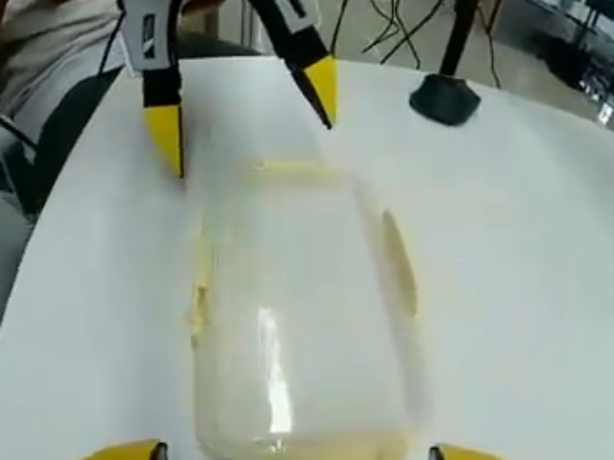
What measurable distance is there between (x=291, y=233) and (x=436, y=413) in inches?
5.15

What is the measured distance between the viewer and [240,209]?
0.756ft

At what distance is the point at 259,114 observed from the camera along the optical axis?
309 mm

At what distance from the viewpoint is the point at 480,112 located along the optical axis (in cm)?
38.3

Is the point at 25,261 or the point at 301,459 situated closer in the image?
the point at 301,459

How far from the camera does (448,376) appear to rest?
0.17 m

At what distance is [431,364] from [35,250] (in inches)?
9.68

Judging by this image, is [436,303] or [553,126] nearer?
[436,303]

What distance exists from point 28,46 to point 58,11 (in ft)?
0.28

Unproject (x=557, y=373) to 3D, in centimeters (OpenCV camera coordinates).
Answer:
(15.6, 8.3, 17.6)

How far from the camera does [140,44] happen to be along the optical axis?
175mm

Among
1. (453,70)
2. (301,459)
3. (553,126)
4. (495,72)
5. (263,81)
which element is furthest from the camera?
(495,72)

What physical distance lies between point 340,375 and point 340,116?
232 millimetres

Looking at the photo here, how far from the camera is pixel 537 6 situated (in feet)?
9.92

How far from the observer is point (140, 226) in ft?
0.70

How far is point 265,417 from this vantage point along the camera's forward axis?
0.486ft

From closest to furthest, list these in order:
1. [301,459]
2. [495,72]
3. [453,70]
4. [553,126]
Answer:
[301,459] → [553,126] → [453,70] → [495,72]

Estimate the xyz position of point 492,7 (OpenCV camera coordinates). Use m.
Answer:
(2.043, -2.500, 3.159)

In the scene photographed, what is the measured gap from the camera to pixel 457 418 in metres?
0.16

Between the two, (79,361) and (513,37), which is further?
(513,37)

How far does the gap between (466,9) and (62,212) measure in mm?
726

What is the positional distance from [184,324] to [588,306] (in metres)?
0.28

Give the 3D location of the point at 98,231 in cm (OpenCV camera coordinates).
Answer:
(-13.0, -0.1, 20.5)
